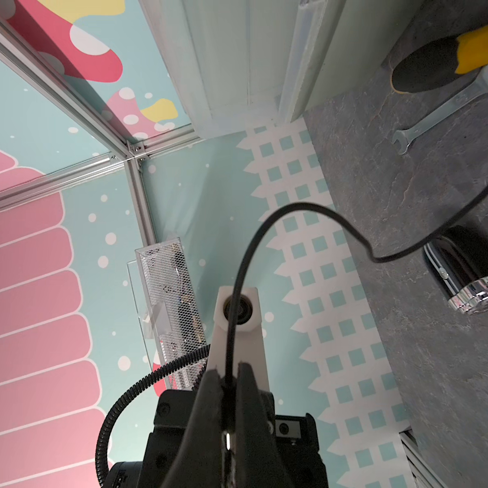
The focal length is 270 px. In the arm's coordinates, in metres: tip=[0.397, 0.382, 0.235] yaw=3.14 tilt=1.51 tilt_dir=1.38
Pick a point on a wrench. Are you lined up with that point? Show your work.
Wrench: at (487, 83)
Spot straight below the gripper: right of the image
Error right in the image ≈ -0.061 m
Error up in the image ≈ -0.134 m
Image right, in the arm's axes = (cos(yaw), sin(yaw)) = (cos(3.14), sin(3.14)) = (-1.000, 0.002)
Image up, in the arm's axes = (-sin(yaw), cos(yaw)) = (-0.002, -1.000)
Move = error right · image right + error up · image up = -0.061 · (-1.000, 0.002) + (-0.134) · (-0.002, -1.000) = (0.061, 0.134) m
Goal = tip + move = (0.397, 0.382) + (0.061, 0.134) = (0.458, 0.516) m
Distance to move = √(0.061² + 0.134²) = 0.147 m
Lined up (within 0.02 m)? 0.147 ≥ 0.02, so no
